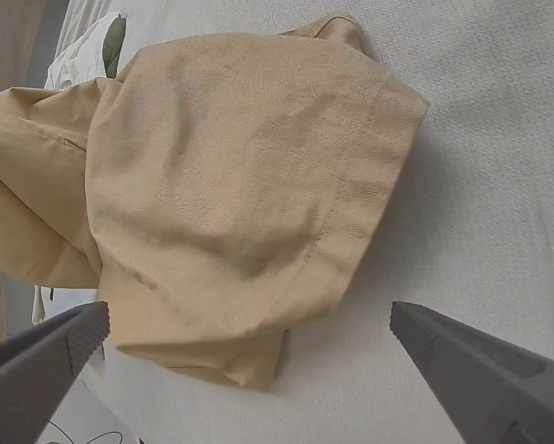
Question: Say how far the point at (390, 271) is from the point at (288, 26). Measure in inches.
Answer: 6.5 in

Question: Say how far the point at (246, 97) is from the point at (514, 140). Measure in inches.
Answer: 4.6 in

Question: How far into the scene is the point at (232, 209), counting from the camera (inches)?
Answer: 4.9 in

Question: Does the point at (514, 140) sit beyond the 8 in mark from the camera? (Y/N)
Answer: N

Question: Straight-line distance, the point at (232, 209) to the point at (246, 239) (inches)?
Answer: 0.5 in

Question: Depth to the point at (246, 97), please. Measure in inches.
Answer: 5.0 in

Question: What distance is the point at (390, 271) from the camera at (inches)?
Answer: 5.8 in

Question: is the camera less than 17 in away from the point at (288, 26)
(Y/N)
Answer: Y

